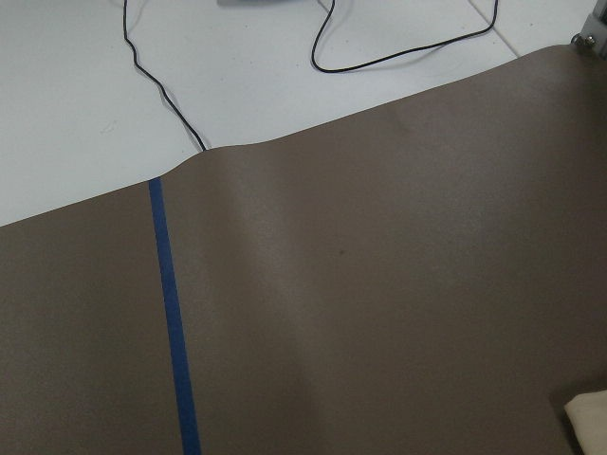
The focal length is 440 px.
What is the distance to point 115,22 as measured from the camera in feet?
2.162

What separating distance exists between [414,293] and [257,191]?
0.138 metres

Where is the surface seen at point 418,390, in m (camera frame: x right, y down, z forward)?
(0.065, 0.091, 0.250)

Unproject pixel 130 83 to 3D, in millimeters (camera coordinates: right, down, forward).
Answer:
(-229, -193, 582)

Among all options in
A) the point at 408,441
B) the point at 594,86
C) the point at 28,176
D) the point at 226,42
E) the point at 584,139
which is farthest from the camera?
the point at 226,42

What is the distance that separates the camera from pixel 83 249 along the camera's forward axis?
0.330 meters

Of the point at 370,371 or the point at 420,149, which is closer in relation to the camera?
the point at 370,371

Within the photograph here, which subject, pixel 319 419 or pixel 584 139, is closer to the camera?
pixel 319 419

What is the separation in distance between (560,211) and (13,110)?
0.650 meters

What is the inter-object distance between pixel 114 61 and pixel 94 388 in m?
0.491

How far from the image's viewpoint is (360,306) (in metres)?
0.279

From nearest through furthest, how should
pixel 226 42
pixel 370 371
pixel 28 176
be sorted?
pixel 370 371, pixel 28 176, pixel 226 42

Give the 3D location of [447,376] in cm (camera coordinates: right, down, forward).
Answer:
(8.2, 8.4, 25.2)

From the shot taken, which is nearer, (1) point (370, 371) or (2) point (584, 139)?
(1) point (370, 371)

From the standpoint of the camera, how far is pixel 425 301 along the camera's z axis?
0.902 ft

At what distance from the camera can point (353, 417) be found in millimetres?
247

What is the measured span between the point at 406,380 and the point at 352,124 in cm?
20.1

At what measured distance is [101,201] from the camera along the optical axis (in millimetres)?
352

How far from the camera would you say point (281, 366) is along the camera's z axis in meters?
0.267

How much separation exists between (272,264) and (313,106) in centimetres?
27.5

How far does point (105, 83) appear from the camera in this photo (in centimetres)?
58.9

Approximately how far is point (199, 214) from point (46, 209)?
0.859ft

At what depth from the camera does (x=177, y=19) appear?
642 millimetres
